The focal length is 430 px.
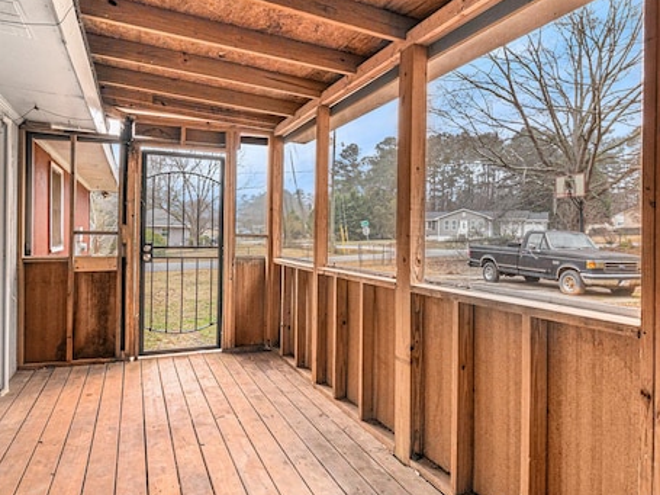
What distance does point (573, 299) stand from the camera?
5.57ft

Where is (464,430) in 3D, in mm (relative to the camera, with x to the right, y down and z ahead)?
(678, 919, 2182)

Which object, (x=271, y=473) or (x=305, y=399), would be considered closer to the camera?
(x=271, y=473)

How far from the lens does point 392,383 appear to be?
2.86 meters

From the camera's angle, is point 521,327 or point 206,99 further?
point 206,99

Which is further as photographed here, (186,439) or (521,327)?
(186,439)

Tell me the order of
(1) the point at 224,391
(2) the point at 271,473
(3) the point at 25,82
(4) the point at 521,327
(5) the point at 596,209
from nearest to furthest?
(5) the point at 596,209, (4) the point at 521,327, (2) the point at 271,473, (3) the point at 25,82, (1) the point at 224,391

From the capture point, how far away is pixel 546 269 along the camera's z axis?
183cm

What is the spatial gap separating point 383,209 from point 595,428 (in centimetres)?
169

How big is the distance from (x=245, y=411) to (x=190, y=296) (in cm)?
193

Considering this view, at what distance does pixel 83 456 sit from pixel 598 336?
108 inches

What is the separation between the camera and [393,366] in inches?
112

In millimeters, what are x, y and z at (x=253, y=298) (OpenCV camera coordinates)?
(-874, 573, 4857)

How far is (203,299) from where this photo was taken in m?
4.79

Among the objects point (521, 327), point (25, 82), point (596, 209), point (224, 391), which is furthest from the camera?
point (224, 391)

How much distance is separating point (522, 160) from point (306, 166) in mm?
2547

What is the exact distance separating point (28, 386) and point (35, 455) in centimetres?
138

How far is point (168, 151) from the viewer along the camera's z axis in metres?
4.53

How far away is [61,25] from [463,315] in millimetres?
2410

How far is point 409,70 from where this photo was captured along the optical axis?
250 centimetres

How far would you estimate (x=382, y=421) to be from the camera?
2.98m

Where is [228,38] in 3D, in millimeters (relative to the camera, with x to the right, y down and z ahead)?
(-634, -1302, 2646)

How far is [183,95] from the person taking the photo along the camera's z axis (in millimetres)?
3530
